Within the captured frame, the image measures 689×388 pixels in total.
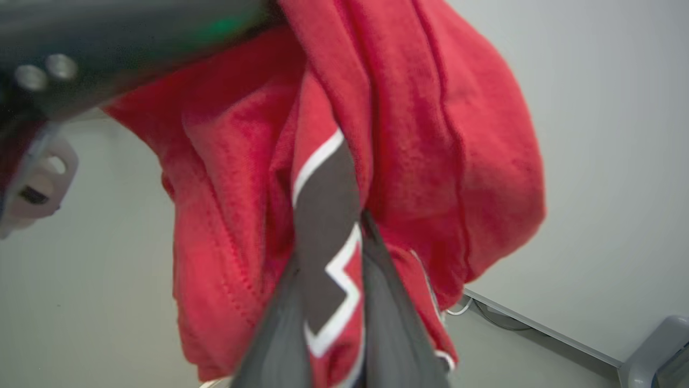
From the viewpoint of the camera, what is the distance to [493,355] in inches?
24.75

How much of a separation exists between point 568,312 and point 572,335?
0.066 meters

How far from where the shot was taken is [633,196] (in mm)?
439

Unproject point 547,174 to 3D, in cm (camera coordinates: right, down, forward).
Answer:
(40.3, -3.4, 50.3)

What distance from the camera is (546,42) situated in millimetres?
442

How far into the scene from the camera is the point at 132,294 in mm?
559

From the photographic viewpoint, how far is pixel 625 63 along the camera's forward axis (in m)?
0.392

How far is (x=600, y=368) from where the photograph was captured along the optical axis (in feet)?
1.767

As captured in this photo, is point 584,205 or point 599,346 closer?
point 584,205

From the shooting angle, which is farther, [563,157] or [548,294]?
[548,294]

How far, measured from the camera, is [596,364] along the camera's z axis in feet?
1.805

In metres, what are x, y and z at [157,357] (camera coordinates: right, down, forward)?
(-0.382, 0.343, 0.530)

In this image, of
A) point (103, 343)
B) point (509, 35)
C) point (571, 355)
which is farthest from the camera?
point (571, 355)

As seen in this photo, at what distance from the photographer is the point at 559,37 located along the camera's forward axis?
0.430m

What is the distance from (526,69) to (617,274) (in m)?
0.436

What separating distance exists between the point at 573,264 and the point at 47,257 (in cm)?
114.6

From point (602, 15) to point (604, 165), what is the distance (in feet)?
0.817

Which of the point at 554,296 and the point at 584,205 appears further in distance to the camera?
the point at 554,296

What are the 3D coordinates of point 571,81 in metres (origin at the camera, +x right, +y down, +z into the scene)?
(0.401, -0.193, 0.440)

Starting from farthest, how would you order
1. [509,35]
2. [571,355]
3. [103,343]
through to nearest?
[571,355]
[103,343]
[509,35]

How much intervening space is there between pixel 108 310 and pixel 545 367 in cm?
102.6

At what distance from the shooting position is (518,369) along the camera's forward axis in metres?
0.601

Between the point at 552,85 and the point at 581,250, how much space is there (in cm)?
33.0
